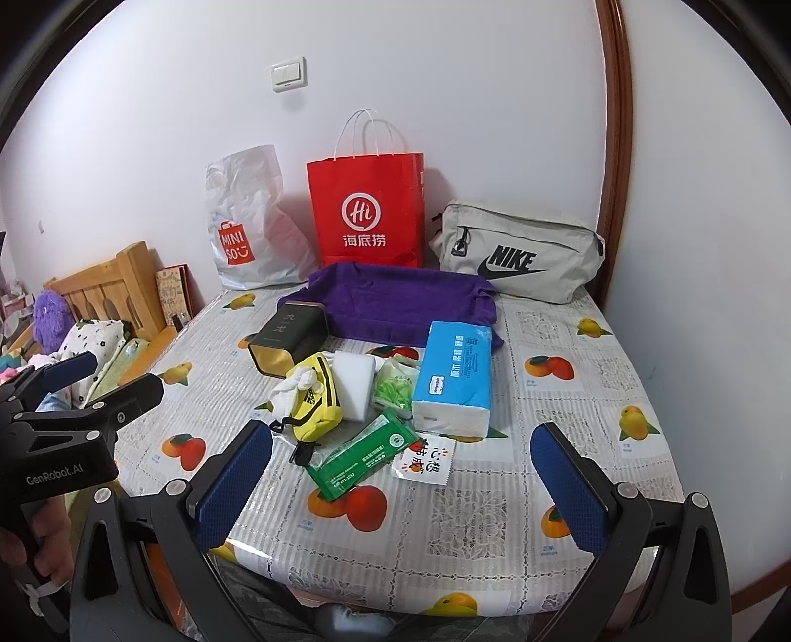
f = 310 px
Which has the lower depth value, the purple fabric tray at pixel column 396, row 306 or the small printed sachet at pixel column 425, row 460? The small printed sachet
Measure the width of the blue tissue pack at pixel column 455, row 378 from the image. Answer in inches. About 3.4 in
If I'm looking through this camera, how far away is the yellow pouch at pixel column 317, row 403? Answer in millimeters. About 334 mm
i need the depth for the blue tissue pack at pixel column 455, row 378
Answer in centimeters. About 34.4 cm
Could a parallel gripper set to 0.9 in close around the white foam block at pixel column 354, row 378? No
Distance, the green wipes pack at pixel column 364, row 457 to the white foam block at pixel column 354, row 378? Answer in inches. About 3.7 in
